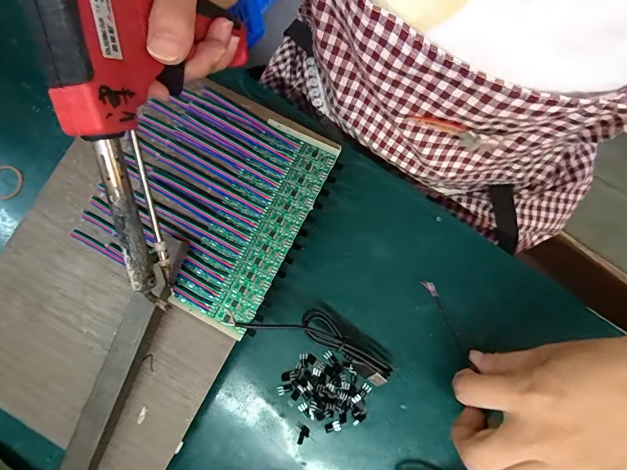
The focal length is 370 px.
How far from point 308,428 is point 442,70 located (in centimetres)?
27.4

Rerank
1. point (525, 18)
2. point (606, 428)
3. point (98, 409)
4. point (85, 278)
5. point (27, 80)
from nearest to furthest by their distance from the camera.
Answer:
1. point (525, 18)
2. point (606, 428)
3. point (98, 409)
4. point (85, 278)
5. point (27, 80)

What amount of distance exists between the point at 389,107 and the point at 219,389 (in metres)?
0.26

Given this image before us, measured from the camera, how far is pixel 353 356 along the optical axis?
285mm

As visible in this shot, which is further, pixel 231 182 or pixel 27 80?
pixel 27 80

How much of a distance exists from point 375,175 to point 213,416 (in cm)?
24.2

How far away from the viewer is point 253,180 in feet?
0.96

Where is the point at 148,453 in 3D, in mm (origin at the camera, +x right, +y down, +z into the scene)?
(-120, 158, 264)

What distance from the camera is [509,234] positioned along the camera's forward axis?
408mm

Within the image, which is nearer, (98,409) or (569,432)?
(569,432)

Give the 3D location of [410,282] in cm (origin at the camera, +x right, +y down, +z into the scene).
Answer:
(8.0, 3.9, 30.2)

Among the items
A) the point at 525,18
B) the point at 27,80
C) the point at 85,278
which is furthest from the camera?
the point at 27,80

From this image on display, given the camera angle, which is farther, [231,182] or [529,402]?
[231,182]

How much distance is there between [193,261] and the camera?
283mm

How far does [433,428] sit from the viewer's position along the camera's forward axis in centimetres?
28.7

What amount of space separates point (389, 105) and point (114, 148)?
0.594 ft

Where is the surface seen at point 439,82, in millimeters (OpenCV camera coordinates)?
(77, -93, 223)

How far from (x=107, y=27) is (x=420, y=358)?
29.7cm

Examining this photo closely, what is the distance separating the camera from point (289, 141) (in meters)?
0.30

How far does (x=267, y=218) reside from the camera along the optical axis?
287mm

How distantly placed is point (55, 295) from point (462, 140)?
0.33m

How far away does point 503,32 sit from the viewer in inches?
7.17

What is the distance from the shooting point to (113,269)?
0.29 m
